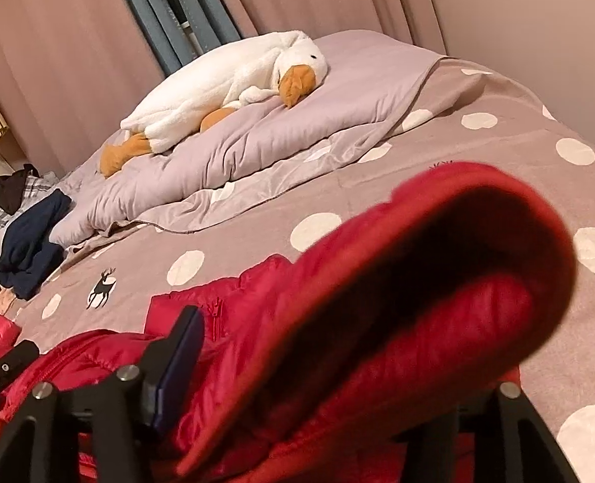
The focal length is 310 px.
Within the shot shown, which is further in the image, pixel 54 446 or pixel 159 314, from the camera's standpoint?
pixel 159 314

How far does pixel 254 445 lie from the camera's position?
68mm

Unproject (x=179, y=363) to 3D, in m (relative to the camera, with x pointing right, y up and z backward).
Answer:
(-0.033, -0.035, -0.080)

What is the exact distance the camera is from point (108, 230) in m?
0.619

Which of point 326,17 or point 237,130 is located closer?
point 237,130

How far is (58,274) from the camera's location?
61.5 cm

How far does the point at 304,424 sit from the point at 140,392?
0.043 meters

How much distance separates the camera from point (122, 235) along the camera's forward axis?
1.967ft

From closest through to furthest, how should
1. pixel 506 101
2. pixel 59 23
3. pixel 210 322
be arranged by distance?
pixel 210 322 → pixel 506 101 → pixel 59 23

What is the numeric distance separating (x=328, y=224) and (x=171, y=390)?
1.102ft

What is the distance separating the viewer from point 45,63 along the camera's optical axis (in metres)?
0.991

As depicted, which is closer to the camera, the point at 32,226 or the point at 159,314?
the point at 159,314

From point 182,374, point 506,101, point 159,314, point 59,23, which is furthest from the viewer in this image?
point 59,23

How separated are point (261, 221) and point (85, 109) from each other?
1409 mm

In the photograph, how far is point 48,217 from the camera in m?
0.724

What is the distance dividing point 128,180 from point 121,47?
3.082 ft

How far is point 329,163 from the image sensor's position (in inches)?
19.21

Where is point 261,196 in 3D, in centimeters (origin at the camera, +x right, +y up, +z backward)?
(-5.9, 7.3, -50.8)

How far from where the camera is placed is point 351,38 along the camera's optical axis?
94.7cm

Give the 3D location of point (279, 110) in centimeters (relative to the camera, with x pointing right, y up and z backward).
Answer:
(-3.9, 30.1, -67.3)

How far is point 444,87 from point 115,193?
732 millimetres

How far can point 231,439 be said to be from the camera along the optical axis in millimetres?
67

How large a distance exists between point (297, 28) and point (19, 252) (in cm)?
132.6
